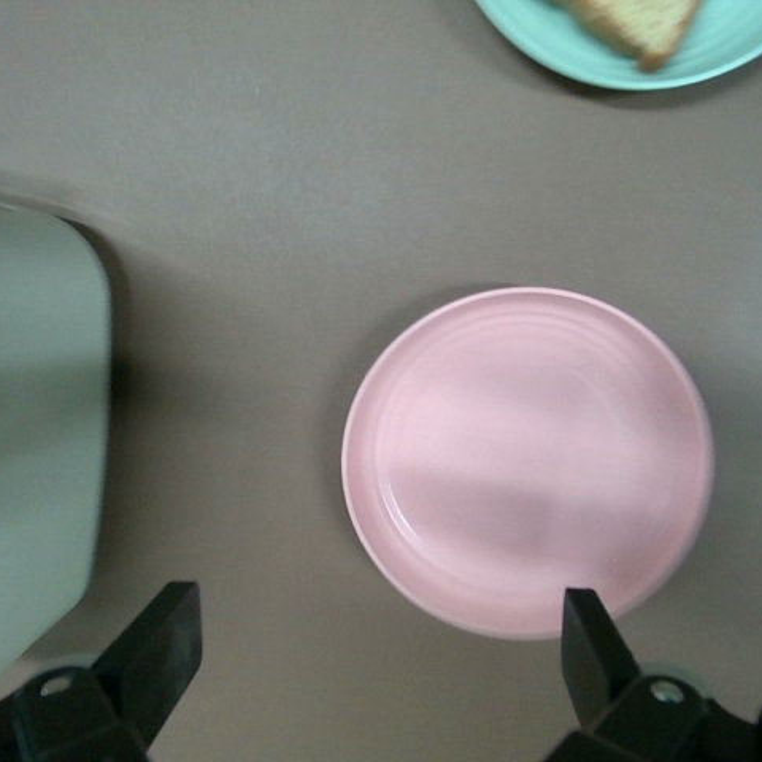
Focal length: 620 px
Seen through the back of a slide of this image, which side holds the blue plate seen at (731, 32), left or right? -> left
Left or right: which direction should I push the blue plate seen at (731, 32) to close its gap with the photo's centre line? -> left
